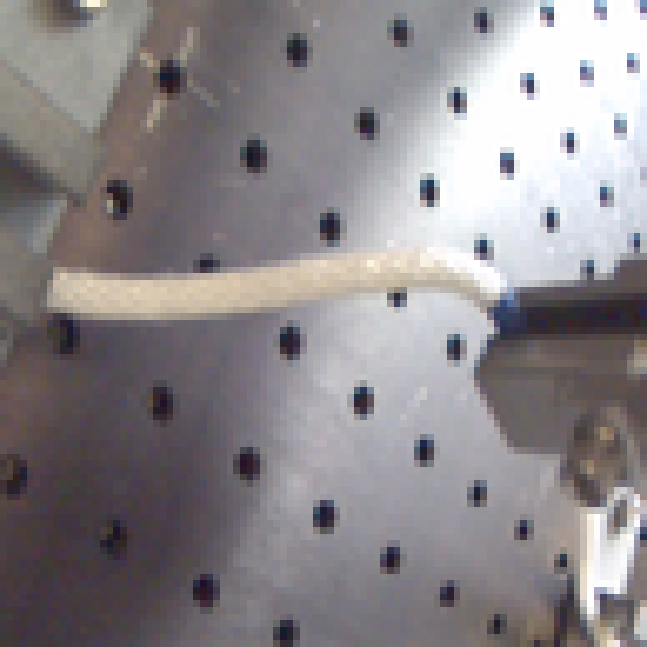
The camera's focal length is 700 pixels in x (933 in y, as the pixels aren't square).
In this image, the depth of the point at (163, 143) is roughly 15.2 cm.
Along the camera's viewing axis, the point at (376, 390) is 18.5 cm out.
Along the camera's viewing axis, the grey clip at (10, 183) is 12.8 cm out.
